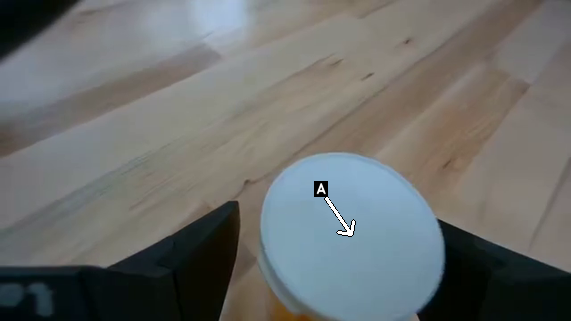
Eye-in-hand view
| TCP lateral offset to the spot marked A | right: 0.6 centimeters |
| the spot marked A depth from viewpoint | 7.1 centimeters |
